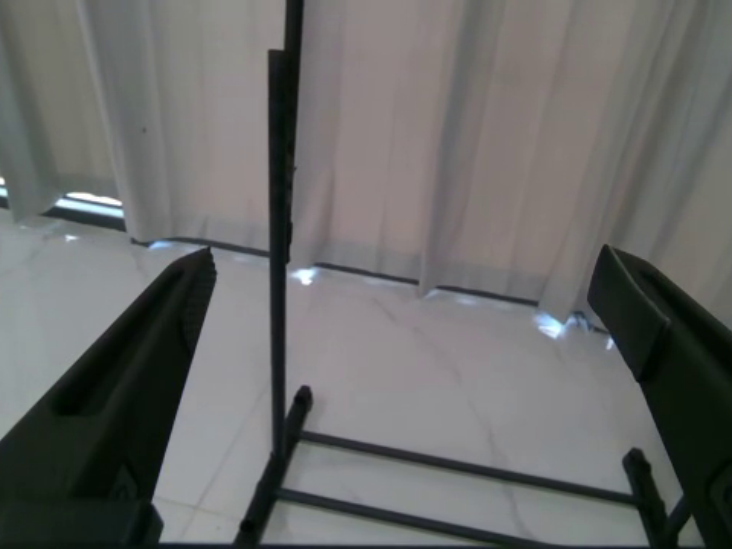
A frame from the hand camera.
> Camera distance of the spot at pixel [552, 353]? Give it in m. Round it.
Approximately 1.37 meters.
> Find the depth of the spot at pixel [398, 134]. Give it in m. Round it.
Looks like 1.39 meters.
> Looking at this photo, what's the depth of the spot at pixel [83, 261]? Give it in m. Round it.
It's roughly 1.49 meters from the lens.
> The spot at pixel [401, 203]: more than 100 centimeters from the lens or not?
yes
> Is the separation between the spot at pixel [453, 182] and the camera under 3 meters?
yes
